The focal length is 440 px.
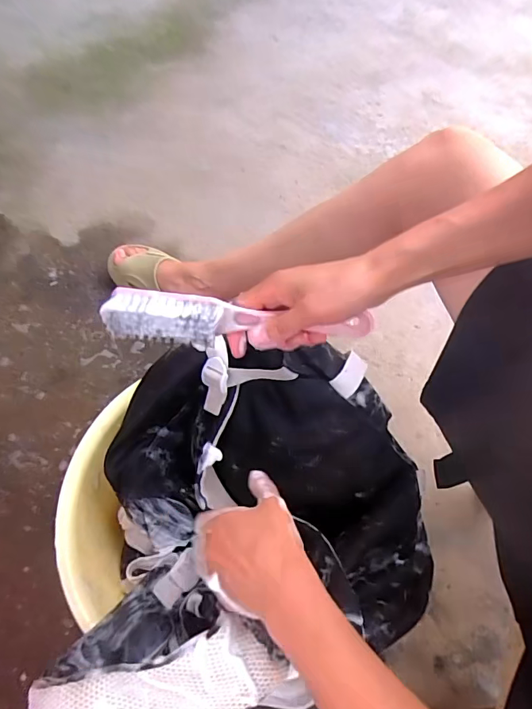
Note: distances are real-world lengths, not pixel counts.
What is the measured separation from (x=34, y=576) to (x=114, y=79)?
3.490 feet

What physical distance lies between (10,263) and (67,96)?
0.537 m

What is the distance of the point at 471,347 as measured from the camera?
1.334ft

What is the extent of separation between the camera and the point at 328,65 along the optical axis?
43.80 inches

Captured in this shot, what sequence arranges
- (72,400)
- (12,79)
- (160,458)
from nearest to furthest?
1. (160,458)
2. (72,400)
3. (12,79)

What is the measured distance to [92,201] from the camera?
84.2 cm

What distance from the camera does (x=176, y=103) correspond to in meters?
1.035

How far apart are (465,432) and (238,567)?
0.252m

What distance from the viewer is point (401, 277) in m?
0.314

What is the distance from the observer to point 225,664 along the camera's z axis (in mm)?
308

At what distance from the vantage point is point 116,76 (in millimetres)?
1043

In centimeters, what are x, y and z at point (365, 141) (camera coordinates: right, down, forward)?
(21.3, -45.7, 93.7)

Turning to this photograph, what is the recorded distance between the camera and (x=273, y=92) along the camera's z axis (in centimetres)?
99.2

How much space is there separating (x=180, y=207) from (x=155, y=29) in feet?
1.884

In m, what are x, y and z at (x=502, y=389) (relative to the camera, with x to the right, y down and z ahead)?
(0.210, 0.031, 0.387)

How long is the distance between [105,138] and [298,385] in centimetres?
76.8

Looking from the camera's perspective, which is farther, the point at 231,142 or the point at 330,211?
the point at 231,142

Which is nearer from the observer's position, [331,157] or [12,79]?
[331,157]

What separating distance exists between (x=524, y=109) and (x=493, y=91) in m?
0.080

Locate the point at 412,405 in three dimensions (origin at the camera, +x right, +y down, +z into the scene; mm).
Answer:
(221, 77, 659)

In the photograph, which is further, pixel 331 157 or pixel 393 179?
pixel 331 157

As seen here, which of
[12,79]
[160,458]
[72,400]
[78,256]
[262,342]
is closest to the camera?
[262,342]

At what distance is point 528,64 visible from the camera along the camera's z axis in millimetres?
1039
